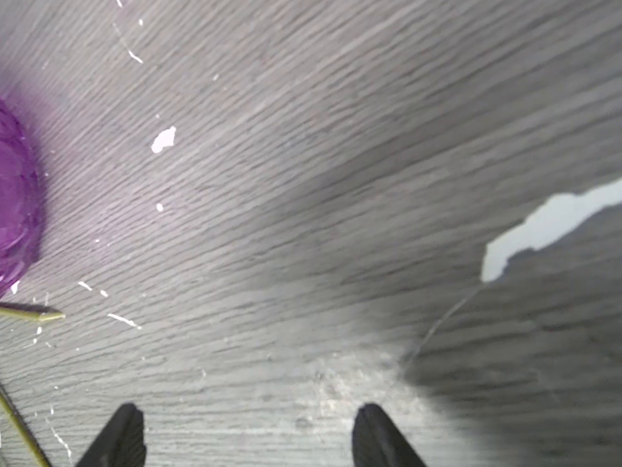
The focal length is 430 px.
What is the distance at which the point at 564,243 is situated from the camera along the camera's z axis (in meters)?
0.093

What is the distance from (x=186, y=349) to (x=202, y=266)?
1.23 inches

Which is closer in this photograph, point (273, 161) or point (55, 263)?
point (273, 161)

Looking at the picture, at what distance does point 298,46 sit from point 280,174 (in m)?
0.033

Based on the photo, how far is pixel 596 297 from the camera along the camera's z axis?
9.3cm

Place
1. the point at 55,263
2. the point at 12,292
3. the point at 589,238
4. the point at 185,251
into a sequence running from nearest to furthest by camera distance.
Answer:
the point at 589,238
the point at 185,251
the point at 55,263
the point at 12,292

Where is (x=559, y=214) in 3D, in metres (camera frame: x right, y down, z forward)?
(0.048, -0.004, 0.092)

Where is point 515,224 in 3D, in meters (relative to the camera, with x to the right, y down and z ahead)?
(0.041, -0.002, 0.096)

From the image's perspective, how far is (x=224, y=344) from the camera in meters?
0.143

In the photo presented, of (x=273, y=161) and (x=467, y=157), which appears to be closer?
(x=467, y=157)

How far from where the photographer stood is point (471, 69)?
0.093 m

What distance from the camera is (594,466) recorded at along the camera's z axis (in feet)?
0.327

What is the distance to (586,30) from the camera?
83 millimetres

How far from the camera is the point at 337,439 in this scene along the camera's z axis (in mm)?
129

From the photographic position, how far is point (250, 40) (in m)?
0.116

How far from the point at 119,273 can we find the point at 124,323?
1.9cm

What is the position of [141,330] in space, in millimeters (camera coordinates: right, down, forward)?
(-66, 35, 163)

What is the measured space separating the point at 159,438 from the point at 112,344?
0.039m

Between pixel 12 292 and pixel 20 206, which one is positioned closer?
pixel 20 206

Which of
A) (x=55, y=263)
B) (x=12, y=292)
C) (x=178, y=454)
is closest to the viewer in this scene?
(x=178, y=454)

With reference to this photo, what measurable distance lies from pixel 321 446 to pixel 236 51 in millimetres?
110

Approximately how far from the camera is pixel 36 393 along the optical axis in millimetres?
216

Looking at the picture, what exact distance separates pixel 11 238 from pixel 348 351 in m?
0.152
